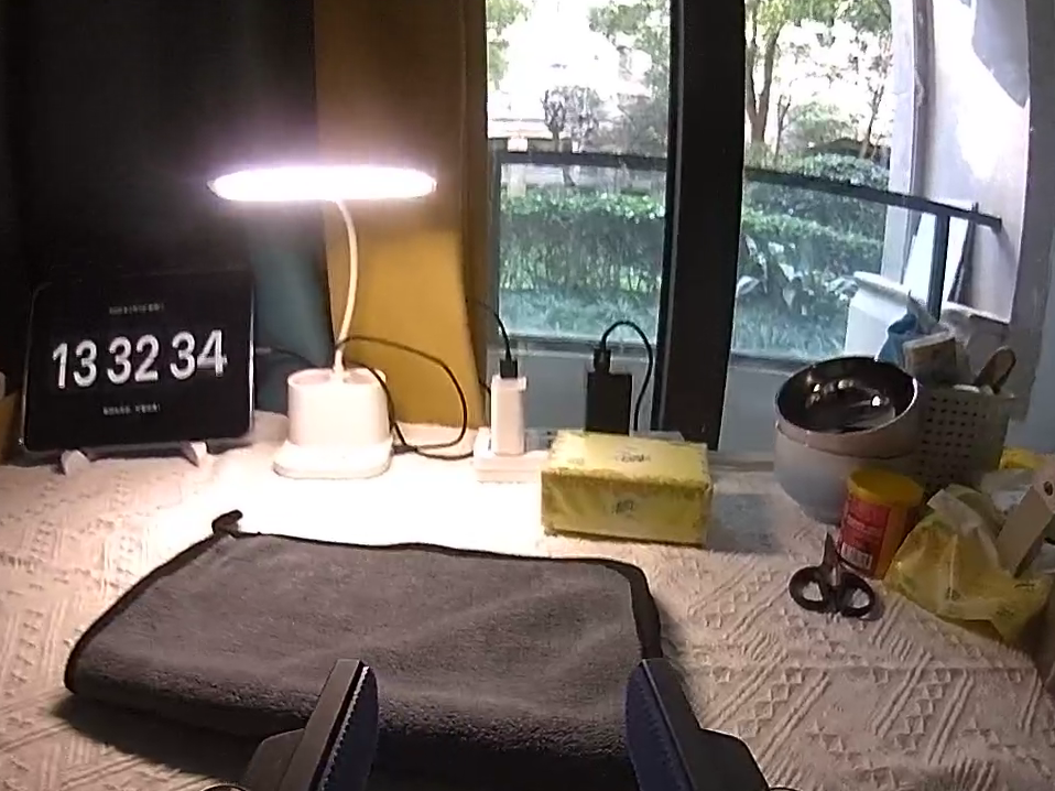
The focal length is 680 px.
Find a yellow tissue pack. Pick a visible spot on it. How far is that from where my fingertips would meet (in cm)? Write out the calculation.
Where the fingertips would meet: pixel (506, 684), depth ~ 12.9 cm
Yellow tissue pack: pixel (605, 485), depth ~ 46.5 cm
Forward = object depth - fingertip depth = 46.5 - 12.9 = 33.6 cm
Right of the fingertips ~ 7.1 cm
Down from the fingertips ~ -4.4 cm
Total distance = sqrt(forward**2 + right**2 + down**2) = sqrt(33.6**2 + 7.1**2 + (-4.4)**2) = 34.6 cm
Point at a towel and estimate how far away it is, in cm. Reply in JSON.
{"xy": [500, 663], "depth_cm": 33.4}
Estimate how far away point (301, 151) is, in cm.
53.9
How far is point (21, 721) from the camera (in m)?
0.274
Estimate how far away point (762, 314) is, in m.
2.248
